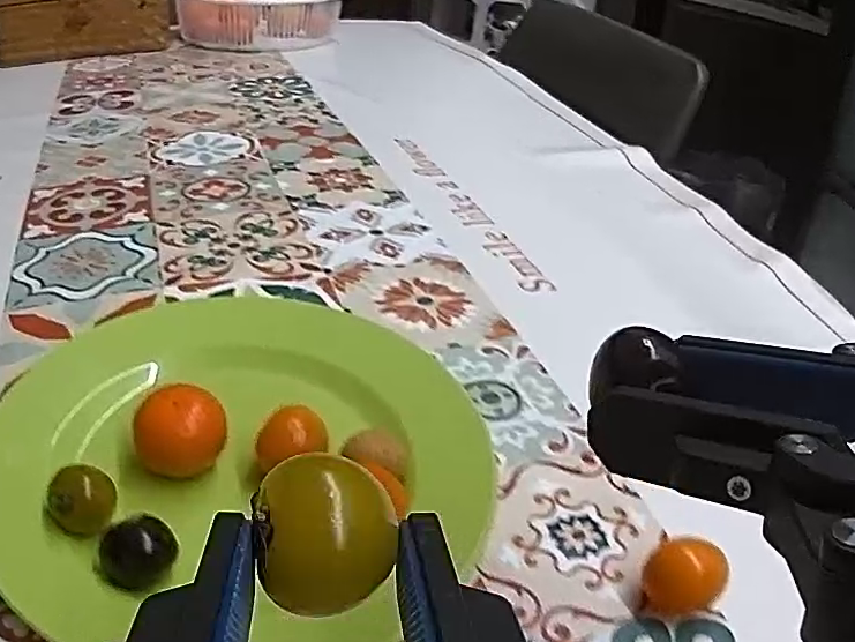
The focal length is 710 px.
Which side edge, left or right, would the wicker box at <46, 23> leave the frame through if it took the longest horizontal path out?
A. left B. right
-> B
Which way, left or right, should you tell someone standing in front of the camera and facing it to turn so the green plate at <259, 352> is straight ahead?
A. right B. left
-> A
